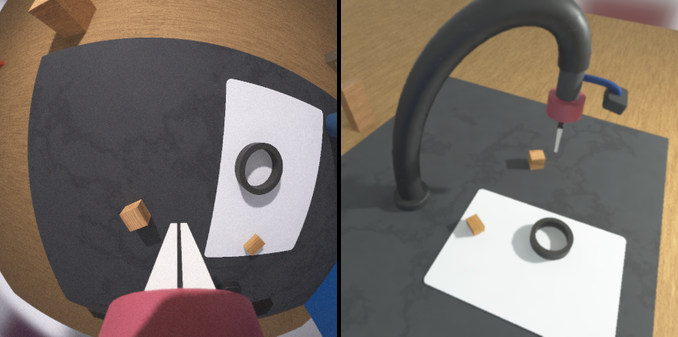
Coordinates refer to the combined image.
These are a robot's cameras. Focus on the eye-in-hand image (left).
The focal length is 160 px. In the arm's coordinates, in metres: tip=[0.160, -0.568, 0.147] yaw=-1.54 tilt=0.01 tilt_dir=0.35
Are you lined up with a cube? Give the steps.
Cube: at (135, 215)
Going straight down, the gripper lands at: (177, 186)
Error right in the image ≈ -0.076 m
Error up in the image ≈ -0.042 m
Image right, in the arm's axes = (cos(yaw), sin(yaw)) = (cos(-1.54), sin(-1.54)) = (0.031, -1.000)
Image up, in the arm's axes = (-sin(yaw), cos(yaw)) = (1.000, 0.031)
Move = error right × image right + error up × image up = -0.076 × (0.031, -1.000) + (-0.042) × (1.000, 0.031) = (-0.044, 0.075) m
Target = tip + move = (0.160, -0.568) + (-0.044, 0.075) = (0.116, -0.493) m
Distance to move = √((-0.044)² + 0.075²) = 0.087 m
Lined up (within 0.02 m)? 0.087 ≥ 0.02, so no
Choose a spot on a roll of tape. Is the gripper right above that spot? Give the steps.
Roll of tape: at (274, 173)
Going straight down, the gripper lands at: (177, 186)
Error right in the image ≈ 0.195 m
Error up in the image ≈ 0.023 m
Image right, in the arm's axes = (cos(yaw), sin(yaw)) = (cos(-1.54), sin(-1.54)) = (0.031, -1.000)
Image up, in the arm's axes = (-sin(yaw), cos(yaw)) = (1.000, 0.031)
Move = error right × image right + error up × image up = 0.195 × (0.031, -1.000) + 0.023 × (1.000, 0.031) = (0.029, -0.194) m
Target = tip + move = (0.160, -0.568) + (0.029, -0.194) = (0.189, -0.762) m
Distance to move = √(0.029² + (-0.194)²) = 0.196 m
Lined up (within 0.02 m)? 0.196 ≥ 0.02, so no
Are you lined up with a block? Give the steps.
Block: at (254, 244)
Going straight down, the gripper lands at: (177, 186)
Error right in the image ≈ 0.168 m
Error up in the image ≈ -0.135 m
Image right, in the arm's axes = (cos(yaw), sin(yaw)) = (cos(-1.54), sin(-1.54)) = (0.031, -1.000)
Image up, in the arm's axes = (-sin(yaw), cos(yaw)) = (1.000, 0.031)
Move = error right × image right + error up × image up = 0.168 × (0.031, -1.000) + (-0.135) × (1.000, 0.031) = (-0.130, -0.172) m
Target = tip + move = (0.160, -0.568) + (-0.130, -0.172) = (0.030, -0.740) m
Distance to move = √((-0.130)² + (-0.172)²) = 0.216 m
Lined up (within 0.02 m)? 0.216 ≥ 0.02, so no
